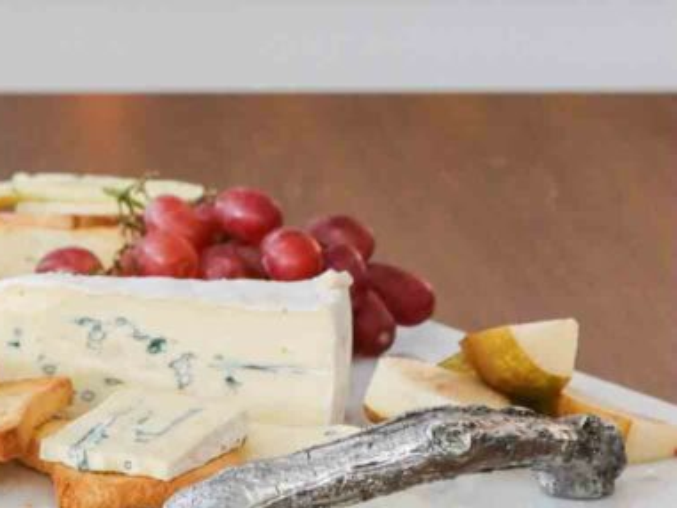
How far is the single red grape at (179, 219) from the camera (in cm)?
127.9
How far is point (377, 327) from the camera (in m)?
1.235
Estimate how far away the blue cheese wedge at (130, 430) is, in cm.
110.4
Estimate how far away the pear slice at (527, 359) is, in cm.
116.3
